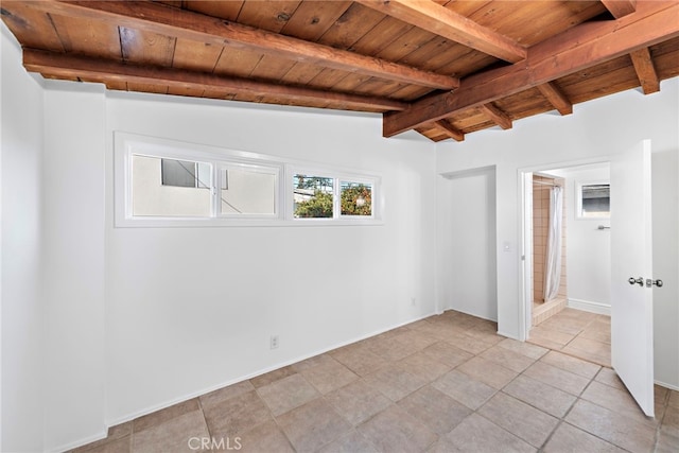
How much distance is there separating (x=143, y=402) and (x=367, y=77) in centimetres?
298

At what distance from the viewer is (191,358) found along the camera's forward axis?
2.28m

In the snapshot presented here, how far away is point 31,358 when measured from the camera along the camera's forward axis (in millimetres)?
1606

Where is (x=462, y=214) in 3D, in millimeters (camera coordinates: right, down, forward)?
(1853, -176, 4348)

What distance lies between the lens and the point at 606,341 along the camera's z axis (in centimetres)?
327

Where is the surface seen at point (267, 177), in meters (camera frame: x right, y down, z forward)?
(-0.69, -0.47, 2.76)

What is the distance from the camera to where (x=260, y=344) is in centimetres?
263

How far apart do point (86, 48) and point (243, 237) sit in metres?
1.53

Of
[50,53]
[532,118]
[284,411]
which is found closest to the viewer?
[50,53]

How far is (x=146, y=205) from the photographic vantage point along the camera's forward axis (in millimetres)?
2186

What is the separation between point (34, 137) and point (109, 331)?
1.28 m

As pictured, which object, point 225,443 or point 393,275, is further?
point 393,275

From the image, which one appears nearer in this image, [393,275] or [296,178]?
[296,178]

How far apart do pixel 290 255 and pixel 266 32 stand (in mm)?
1797

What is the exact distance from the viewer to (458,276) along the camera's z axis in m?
4.43

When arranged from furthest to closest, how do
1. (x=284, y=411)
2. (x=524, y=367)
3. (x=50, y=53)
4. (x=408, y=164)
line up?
(x=408, y=164) → (x=524, y=367) → (x=284, y=411) → (x=50, y=53)

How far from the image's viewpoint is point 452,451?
5.76 feet

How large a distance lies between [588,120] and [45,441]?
492 cm

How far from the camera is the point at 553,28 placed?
177cm

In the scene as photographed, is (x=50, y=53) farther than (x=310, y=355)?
No

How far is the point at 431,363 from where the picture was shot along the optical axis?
2.81 m

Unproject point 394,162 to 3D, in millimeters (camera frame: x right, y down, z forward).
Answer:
(699, -815, 3680)

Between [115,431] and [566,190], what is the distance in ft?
19.5
